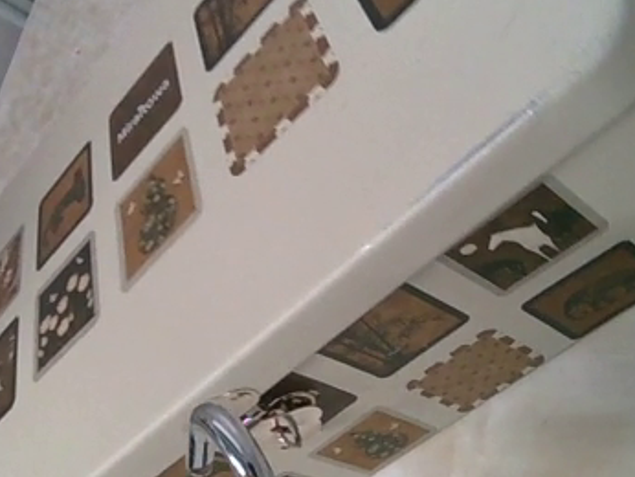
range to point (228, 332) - 16.2 cm
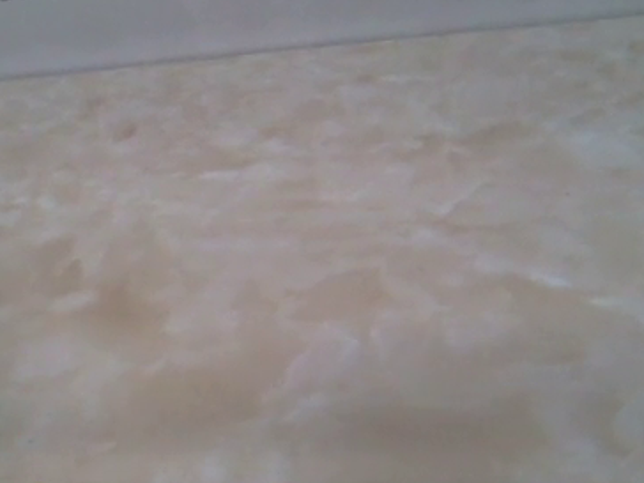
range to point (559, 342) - 22.7 cm
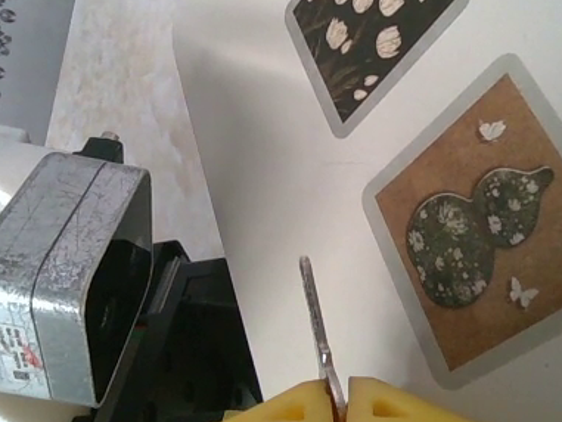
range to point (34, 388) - 12.6 cm
